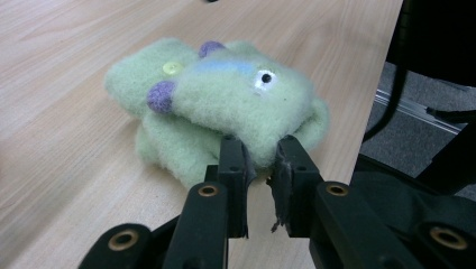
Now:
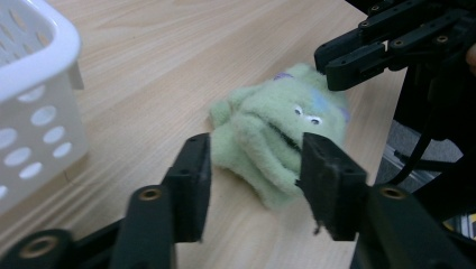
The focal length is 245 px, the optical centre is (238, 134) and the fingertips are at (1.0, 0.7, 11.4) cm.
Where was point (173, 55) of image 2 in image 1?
[106, 51]
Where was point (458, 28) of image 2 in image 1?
out of view
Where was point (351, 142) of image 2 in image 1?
[329, 103]
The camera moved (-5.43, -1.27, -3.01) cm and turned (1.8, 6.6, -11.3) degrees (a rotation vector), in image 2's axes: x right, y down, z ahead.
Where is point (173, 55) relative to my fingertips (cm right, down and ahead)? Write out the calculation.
Same point in image 1: (106, 51)
Lens distortion: small
Without the rotation = (106, 51) rotated by (-1.8, -6.6, 11.3) degrees = (89, 26)
Disparity in x = 89 - 173 = -84 px
Pixels from centre = 89 - 238 = -149 px
Depth = (focal length * move right - pixels from centre * move ahead) / disparity = (245 * (-5.43) - (-149) * (-3.01)) / (-84) = (-1330.35 - 448.49) / (-84) = -1778.84 / (-84) = 21.2 cm
Right of the camera = (x - centre x) * depth / focal length = (173 - 238) * 21.2 / 245 = -5.6 cm
Down from the camera = (y - centre y) * depth / focal length = (55 - 134) * 21.2 / 245 = -6.8 cm
From the fingertips = (right, down, depth) - fingertips = (-5.6, -6.8, 21.2) - (1.0, 0.7, 11.4) = (-6.6, -7.5, 9.8) cm
Between the fingers? no
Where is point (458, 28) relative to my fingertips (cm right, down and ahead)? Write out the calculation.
Same point in image 1: out of view, so can't triangulate
Estimated depth ≈ 15.4 cm
Right of the camera ≈ 14.0 cm
Down from the camera ≈ -6.8 cm
From the fingertips = (right, down, depth) - fingertips = (14.0, -6.8, 15.4) - (1.0, 0.7, 11.4) = (13.0, -7.5, 4.0) cm
Between the fingers? no
